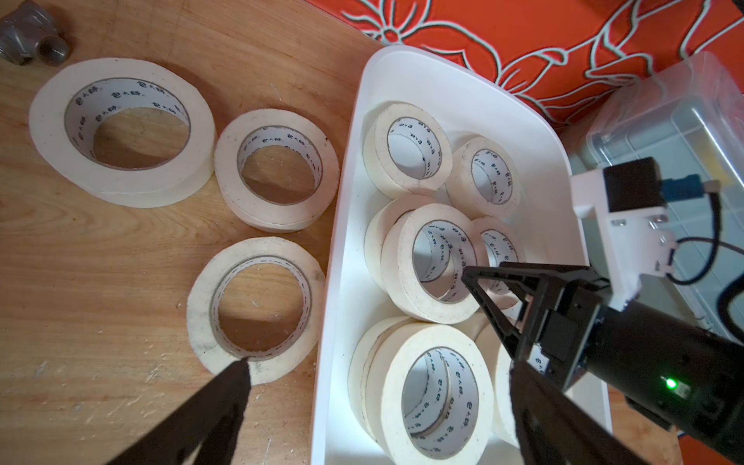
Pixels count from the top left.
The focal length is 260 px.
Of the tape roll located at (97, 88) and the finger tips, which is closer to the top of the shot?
The tape roll located at (97, 88) is closer to the top edge than the finger tips.

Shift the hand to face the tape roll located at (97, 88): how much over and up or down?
Go 9.1 in left and 3.4 in up.

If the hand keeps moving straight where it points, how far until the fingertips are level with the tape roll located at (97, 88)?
Around 7.0 in forward.

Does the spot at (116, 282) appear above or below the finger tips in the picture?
In the picture, the spot at (116, 282) is above the finger tips.

